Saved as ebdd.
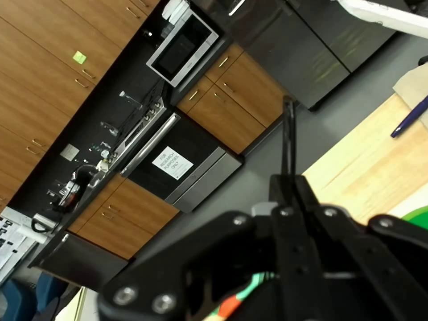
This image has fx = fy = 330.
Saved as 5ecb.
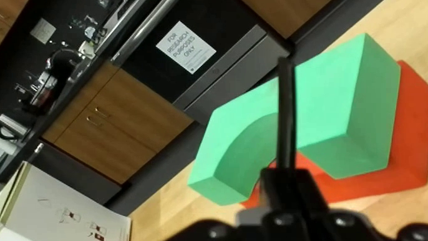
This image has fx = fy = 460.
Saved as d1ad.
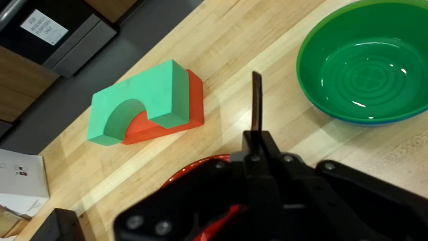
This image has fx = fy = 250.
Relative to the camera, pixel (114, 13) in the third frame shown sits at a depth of 8 ft.
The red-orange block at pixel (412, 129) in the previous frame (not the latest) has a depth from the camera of 1 ft.
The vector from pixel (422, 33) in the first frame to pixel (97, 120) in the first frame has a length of 10 ft.
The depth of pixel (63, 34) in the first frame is 8 ft.
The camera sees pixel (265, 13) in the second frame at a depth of 9 ft.
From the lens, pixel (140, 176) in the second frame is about 12 ft away.
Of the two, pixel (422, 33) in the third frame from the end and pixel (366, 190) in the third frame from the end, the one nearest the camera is pixel (422, 33) in the third frame from the end.
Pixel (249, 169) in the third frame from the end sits 9 ft from the camera.
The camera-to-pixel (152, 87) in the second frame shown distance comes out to 10 ft.
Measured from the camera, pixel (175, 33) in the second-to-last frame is 9 ft away.
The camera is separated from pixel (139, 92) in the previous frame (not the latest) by 10 ft.
